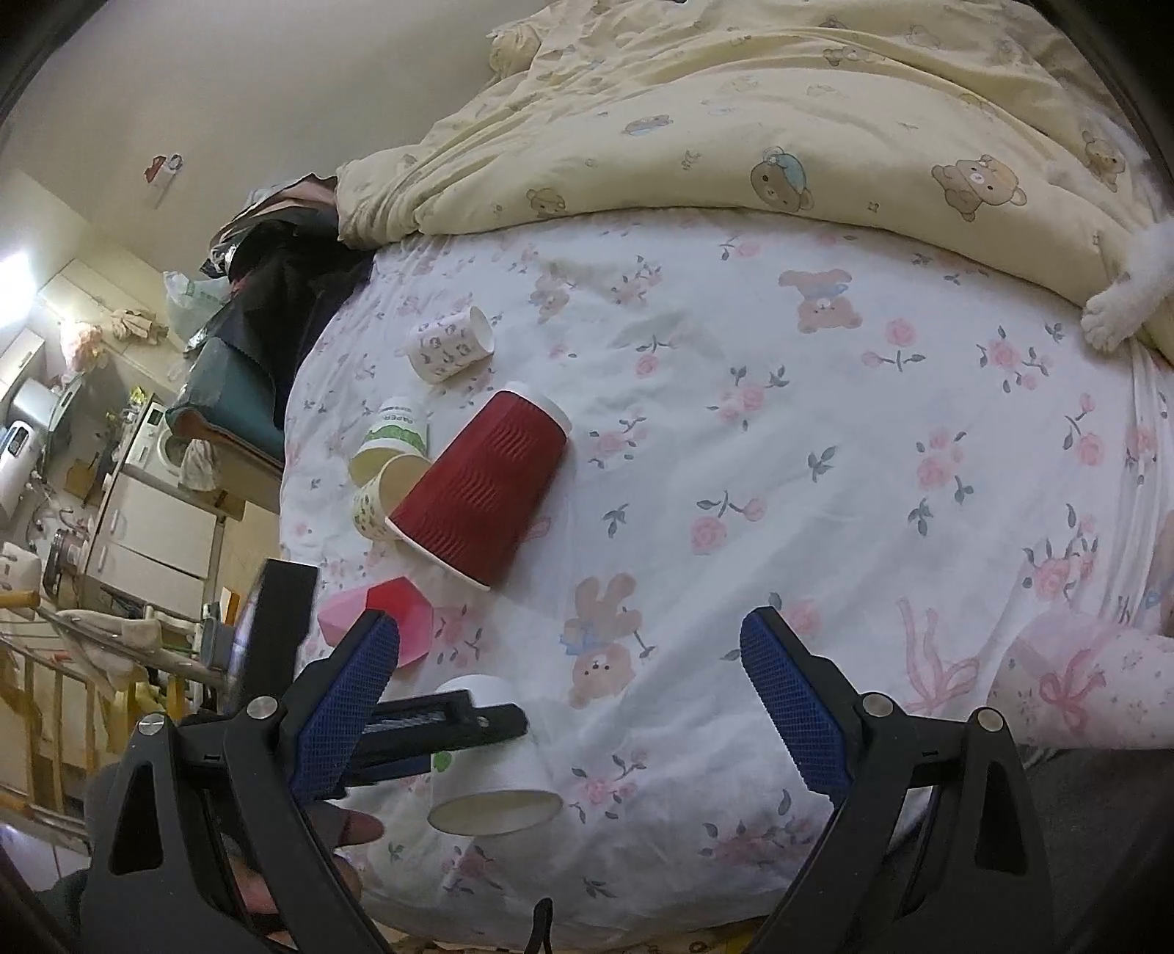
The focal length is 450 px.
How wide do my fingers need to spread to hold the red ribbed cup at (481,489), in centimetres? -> about 7.5 cm
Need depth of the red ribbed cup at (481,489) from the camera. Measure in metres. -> about 0.279 m
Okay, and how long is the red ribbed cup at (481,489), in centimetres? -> about 11.9 cm
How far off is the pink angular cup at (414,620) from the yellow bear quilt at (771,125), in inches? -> about 19.2 in
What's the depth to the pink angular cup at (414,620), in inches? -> about 12.7 in
